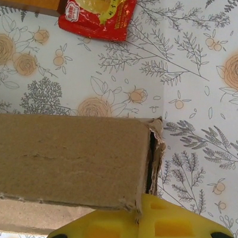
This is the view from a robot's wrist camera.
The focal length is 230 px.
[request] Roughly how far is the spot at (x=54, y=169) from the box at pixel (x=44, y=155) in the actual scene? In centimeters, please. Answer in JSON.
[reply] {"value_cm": 0.9}
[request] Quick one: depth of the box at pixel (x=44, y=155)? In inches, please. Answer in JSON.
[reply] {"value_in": 3.4}
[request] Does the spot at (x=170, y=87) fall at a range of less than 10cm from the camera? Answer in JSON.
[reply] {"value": false}
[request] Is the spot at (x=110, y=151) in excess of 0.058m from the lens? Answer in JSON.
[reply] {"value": true}
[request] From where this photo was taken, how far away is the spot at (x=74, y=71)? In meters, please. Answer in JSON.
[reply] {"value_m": 0.279}
